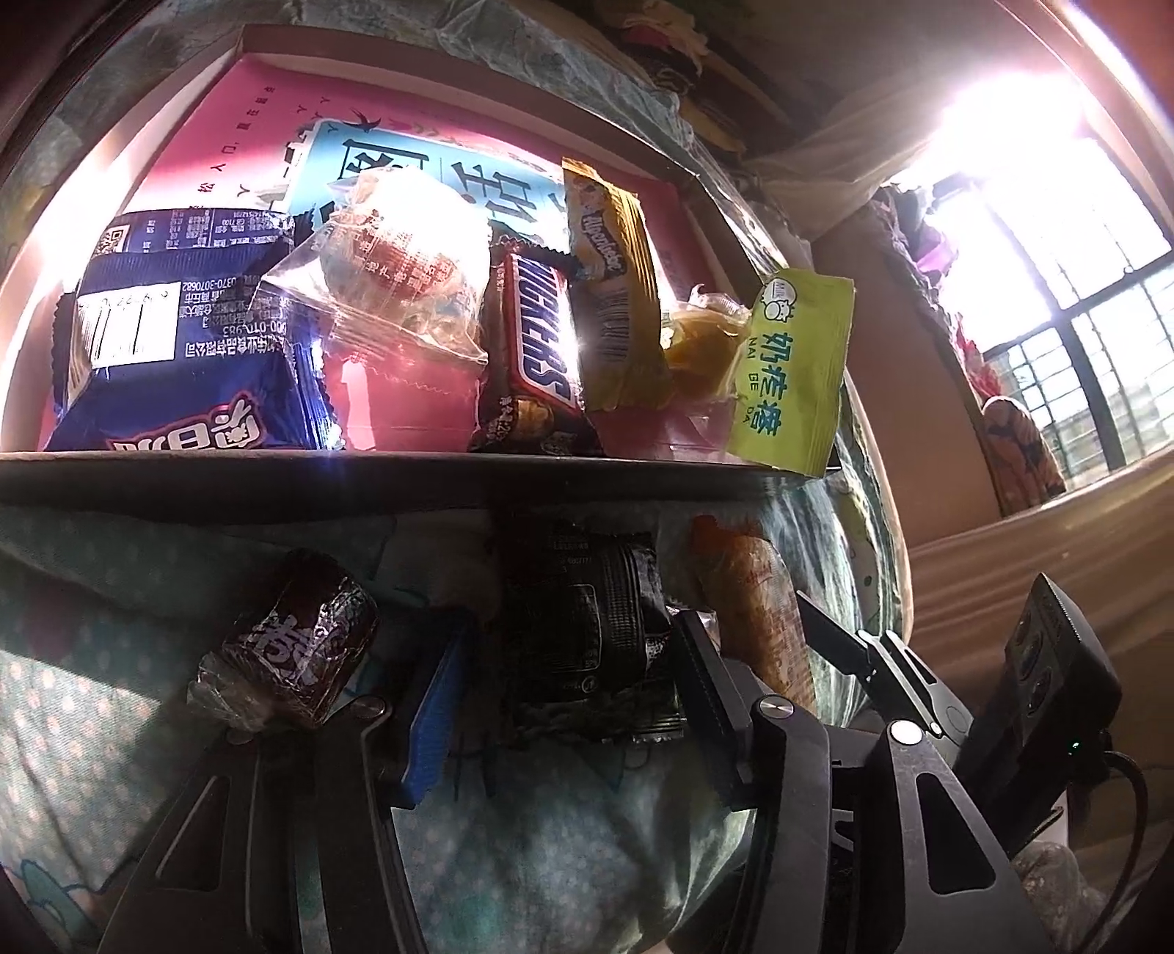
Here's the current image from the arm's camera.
1. Tell me how far into the scene the dark snack @ (585, 617) sits, measured from the camera. In inches, please. Roughly is fine. Tell me briefly.
That's 4 in.
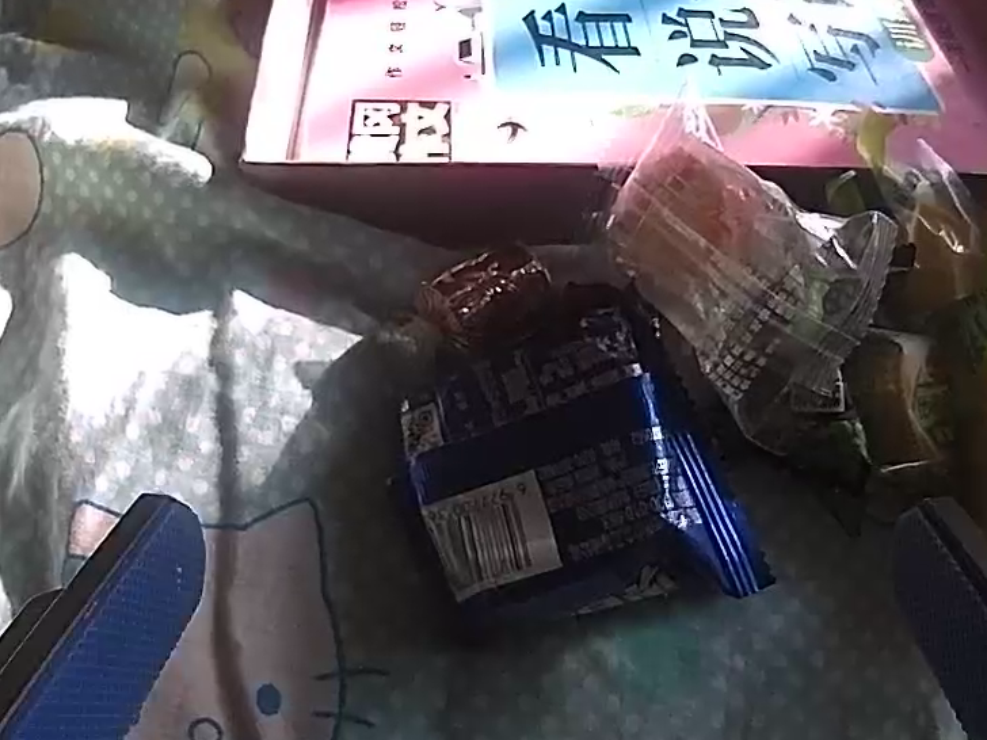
2. Tell me how far into the scene the blue packet @ (560, 476) sits, measured from the camera. In inches, please. Roughly is fine. Tell me briefly.
That's 7 in.
